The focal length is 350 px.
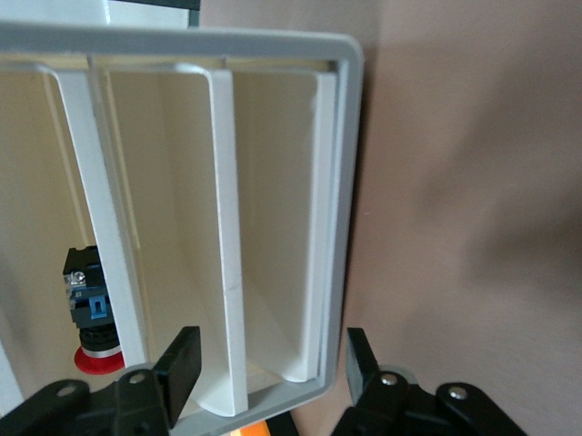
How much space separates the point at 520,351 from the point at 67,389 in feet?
0.561

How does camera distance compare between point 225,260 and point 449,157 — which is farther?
point 225,260

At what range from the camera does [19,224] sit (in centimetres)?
21.6

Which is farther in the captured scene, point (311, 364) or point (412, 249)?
point (311, 364)

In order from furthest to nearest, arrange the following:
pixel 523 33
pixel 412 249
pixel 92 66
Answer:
pixel 412 249 → pixel 92 66 → pixel 523 33

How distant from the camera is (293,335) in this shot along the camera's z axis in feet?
1.008

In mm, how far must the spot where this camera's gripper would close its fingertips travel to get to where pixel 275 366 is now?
164

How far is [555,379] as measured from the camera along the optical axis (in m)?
0.138

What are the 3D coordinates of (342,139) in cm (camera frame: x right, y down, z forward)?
(3.1, -5.3, 22.4)

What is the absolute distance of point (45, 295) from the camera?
22.7cm

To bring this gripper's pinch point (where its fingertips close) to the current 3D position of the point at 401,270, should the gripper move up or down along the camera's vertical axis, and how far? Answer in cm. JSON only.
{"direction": "up", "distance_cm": 3.3}

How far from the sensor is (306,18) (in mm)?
276

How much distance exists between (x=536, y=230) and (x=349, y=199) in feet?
0.401

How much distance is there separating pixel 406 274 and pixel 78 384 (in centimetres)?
16.9

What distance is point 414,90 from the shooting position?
18.7cm

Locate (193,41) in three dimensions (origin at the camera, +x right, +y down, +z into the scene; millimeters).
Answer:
(-48, -87, 168)

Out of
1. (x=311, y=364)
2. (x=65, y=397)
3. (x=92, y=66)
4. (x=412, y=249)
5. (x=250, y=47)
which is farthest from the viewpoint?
(x=311, y=364)

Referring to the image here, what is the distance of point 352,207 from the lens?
0.253 meters

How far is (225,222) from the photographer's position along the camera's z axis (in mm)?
216

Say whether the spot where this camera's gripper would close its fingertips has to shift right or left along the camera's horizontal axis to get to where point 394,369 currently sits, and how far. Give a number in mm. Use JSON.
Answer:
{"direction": "right", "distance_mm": 44}

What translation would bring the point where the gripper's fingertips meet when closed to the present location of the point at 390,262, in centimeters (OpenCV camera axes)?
(7.1, -3.6, 5.7)

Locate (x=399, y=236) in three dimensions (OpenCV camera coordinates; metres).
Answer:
(0.063, 0.009, 0.211)

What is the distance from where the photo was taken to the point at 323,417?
340 mm

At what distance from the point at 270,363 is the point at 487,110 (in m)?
0.263

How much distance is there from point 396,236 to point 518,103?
0.097 m

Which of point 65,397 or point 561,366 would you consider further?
point 561,366

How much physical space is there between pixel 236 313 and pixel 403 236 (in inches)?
4.69
